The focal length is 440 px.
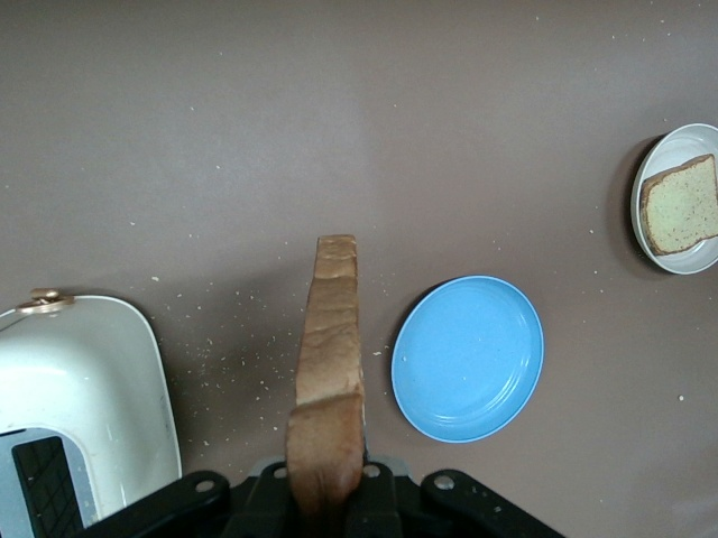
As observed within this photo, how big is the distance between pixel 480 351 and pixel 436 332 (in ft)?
0.215

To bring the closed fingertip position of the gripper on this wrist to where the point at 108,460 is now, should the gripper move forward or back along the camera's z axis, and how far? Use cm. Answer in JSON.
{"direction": "forward", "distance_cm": 10.2}

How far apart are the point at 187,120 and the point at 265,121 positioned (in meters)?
0.071

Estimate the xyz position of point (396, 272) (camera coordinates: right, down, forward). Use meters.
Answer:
(0.037, -0.001, 0.482)

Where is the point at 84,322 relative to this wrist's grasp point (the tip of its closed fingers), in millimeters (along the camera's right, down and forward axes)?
(-194, -27, 152)

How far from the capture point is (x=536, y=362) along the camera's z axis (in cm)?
52.8

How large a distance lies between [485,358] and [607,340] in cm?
19.3

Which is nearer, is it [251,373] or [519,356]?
[251,373]

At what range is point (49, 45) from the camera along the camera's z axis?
1.192 ft

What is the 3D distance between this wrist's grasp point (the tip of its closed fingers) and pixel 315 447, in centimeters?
5.7

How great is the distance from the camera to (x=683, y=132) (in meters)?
0.559

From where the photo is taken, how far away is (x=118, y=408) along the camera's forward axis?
278 mm

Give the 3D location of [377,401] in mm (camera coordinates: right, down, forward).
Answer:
(17, 146, 494)

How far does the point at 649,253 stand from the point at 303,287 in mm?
445

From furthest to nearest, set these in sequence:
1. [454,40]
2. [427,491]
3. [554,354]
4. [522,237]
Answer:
[554,354] > [522,237] > [454,40] > [427,491]

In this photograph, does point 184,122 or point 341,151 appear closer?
point 184,122

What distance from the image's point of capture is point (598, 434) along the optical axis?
0.599 metres

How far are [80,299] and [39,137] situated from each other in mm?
143

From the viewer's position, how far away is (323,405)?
0.387 feet

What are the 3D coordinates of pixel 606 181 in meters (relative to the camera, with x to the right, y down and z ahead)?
(0.311, -0.119, 0.552)

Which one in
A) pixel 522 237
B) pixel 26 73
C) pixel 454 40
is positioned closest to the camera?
pixel 26 73

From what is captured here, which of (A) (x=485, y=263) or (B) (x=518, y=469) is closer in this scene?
(A) (x=485, y=263)

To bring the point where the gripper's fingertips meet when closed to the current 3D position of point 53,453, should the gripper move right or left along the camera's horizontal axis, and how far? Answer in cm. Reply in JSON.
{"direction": "left", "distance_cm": 18.9}

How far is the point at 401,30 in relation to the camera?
451mm

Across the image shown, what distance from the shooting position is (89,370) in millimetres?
266

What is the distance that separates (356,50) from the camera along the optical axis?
44.0cm

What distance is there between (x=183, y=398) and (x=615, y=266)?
549 mm
